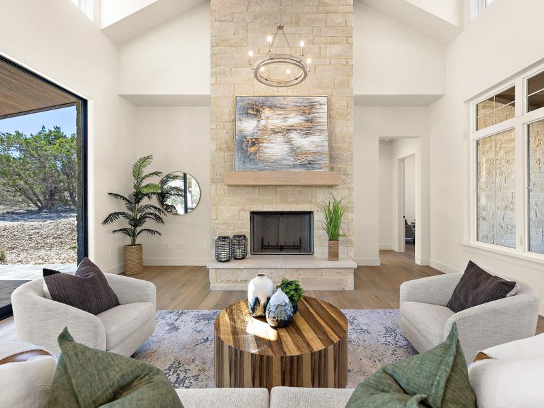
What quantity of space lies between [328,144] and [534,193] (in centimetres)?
251

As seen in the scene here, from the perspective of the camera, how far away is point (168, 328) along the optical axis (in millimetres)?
2688

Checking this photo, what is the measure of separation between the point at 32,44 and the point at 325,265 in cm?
427

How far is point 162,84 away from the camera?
193 inches

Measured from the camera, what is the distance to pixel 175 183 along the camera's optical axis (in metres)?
5.37

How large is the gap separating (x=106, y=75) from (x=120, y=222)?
2401mm

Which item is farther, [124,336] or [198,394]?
[124,336]

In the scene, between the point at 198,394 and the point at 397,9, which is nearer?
the point at 198,394

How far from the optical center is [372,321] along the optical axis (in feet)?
9.09

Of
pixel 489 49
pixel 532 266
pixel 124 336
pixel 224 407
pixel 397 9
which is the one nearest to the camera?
pixel 224 407

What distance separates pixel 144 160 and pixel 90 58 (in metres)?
1.60

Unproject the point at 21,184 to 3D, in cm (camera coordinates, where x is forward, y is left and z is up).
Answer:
(322, 275, 21)

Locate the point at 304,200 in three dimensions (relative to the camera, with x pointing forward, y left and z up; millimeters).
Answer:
(4237, -495, 56)

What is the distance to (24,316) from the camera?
1.79 m

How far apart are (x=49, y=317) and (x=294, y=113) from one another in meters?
3.54

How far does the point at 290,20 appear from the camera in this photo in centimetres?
424

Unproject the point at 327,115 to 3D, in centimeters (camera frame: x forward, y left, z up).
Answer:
(413, -82, 130)

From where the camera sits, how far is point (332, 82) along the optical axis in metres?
4.21

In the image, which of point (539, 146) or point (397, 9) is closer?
point (539, 146)

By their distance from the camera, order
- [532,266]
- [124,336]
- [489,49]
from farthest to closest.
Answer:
[489,49] > [532,266] > [124,336]

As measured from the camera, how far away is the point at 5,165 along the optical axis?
10.0 ft

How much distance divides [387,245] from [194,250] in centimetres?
438

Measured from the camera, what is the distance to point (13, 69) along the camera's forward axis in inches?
121
